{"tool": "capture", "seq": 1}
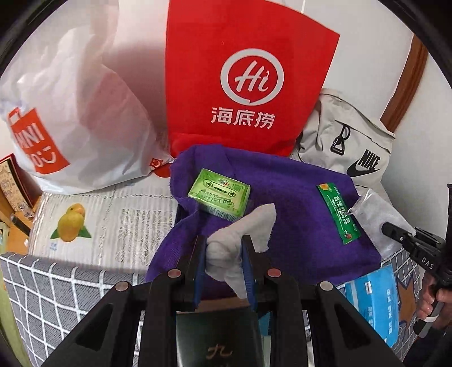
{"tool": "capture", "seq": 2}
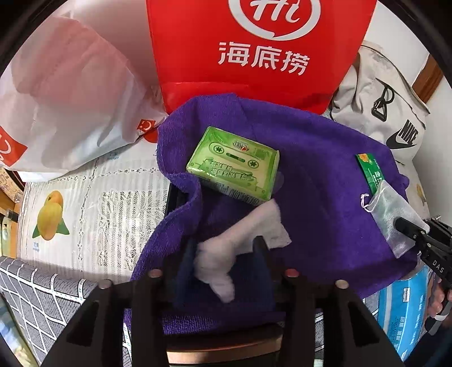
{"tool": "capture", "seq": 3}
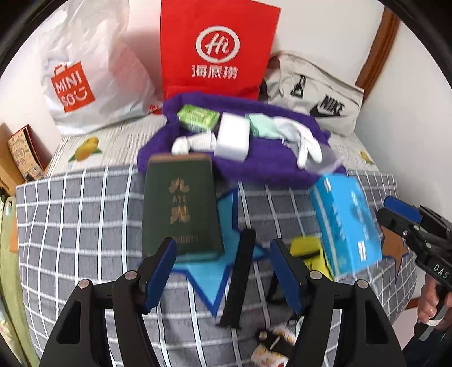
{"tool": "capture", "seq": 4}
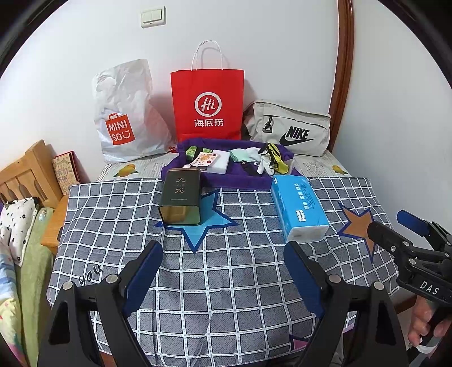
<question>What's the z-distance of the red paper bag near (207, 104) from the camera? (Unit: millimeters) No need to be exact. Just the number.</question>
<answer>498</answer>
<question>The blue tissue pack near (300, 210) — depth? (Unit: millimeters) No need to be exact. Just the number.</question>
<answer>313</answer>
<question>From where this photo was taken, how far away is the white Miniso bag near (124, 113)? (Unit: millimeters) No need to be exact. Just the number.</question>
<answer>392</answer>
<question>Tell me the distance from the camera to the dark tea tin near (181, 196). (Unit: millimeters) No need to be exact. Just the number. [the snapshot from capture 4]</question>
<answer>328</answer>
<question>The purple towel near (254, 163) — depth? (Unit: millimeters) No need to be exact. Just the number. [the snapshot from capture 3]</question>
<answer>243</answer>
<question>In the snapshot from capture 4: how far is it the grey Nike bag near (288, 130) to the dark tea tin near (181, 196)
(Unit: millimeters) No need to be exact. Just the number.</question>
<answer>443</answer>
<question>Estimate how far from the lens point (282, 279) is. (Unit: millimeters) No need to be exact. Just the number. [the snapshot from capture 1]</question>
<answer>73</answer>
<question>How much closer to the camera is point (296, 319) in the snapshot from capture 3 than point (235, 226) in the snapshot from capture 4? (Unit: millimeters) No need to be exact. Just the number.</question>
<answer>186</answer>
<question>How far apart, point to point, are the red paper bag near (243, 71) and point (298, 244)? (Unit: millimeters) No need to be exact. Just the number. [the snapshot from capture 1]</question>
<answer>249</answer>
